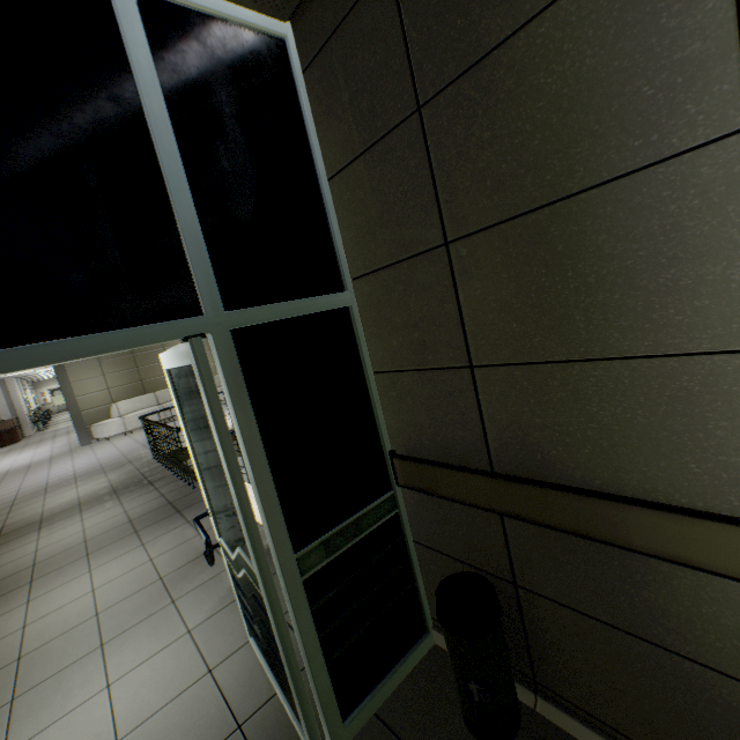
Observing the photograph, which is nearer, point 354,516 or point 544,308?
point 544,308

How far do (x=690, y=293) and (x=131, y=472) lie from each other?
29.4ft

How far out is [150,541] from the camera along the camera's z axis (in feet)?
14.0

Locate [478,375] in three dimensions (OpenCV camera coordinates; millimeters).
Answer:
(428, 21, 1465)

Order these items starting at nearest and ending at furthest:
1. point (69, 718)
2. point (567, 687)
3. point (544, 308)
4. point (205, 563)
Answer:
point (544, 308)
point (567, 687)
point (69, 718)
point (205, 563)

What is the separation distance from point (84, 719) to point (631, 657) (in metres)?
2.95

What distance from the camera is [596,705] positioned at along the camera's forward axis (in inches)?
57.7

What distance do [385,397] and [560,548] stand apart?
983mm

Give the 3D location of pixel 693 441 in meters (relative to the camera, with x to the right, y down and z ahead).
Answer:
(0.88, 0.19, 1.01)

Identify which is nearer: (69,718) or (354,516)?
(354,516)

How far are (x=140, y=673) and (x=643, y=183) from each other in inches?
143

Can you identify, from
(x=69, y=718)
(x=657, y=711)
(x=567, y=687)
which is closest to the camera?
(x=657, y=711)

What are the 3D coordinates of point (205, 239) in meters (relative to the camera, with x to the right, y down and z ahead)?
(-0.65, -0.51, 1.46)

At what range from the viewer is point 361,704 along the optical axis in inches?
71.5

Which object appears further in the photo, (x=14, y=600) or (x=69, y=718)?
(x=14, y=600)

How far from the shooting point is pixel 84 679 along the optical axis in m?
2.49

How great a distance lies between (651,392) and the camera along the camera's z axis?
3.44 feet

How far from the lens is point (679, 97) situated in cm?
86

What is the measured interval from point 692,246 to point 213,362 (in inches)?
620

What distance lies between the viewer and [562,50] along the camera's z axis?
993mm

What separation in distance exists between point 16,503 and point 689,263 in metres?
10.3

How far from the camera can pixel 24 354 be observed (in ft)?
3.57

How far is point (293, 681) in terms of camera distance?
157cm
